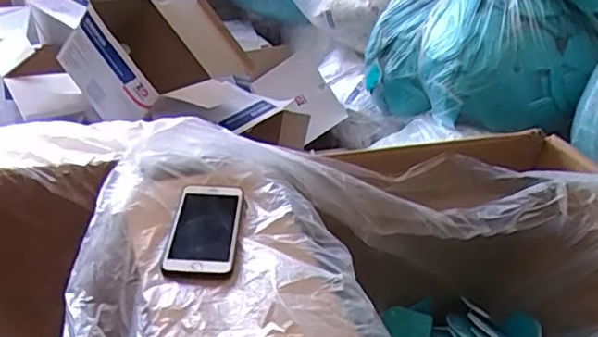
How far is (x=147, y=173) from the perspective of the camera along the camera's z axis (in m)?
0.785

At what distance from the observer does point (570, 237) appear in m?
0.946

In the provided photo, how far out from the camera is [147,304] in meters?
0.594

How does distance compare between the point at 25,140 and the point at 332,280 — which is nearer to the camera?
the point at 332,280

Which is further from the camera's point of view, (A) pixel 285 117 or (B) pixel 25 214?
(A) pixel 285 117

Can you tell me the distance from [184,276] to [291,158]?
0.270m

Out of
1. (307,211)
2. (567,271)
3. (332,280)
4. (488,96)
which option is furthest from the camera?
(488,96)

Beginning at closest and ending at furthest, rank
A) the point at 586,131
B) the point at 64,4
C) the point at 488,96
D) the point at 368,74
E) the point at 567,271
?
the point at 567,271, the point at 586,131, the point at 488,96, the point at 368,74, the point at 64,4

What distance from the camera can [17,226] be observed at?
0.797 metres

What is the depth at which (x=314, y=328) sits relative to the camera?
1.777 feet

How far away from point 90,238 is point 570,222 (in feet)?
2.384

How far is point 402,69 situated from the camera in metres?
1.530

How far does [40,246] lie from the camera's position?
0.837 meters

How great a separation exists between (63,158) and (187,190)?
0.641 ft

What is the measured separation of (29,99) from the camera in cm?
144.5

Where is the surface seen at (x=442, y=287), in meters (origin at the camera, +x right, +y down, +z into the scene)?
(0.289, 0.241, 1.157)

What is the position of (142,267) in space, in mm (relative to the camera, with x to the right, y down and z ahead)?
(-177, 111, 645)

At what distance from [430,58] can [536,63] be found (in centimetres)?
25.1

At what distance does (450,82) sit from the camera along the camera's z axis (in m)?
1.392

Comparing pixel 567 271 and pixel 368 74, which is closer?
pixel 567 271

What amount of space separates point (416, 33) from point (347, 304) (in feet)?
3.549

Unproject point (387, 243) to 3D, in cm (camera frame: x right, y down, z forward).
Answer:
(14.2, 12.0, 92.1)

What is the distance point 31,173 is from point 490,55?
103.5 centimetres
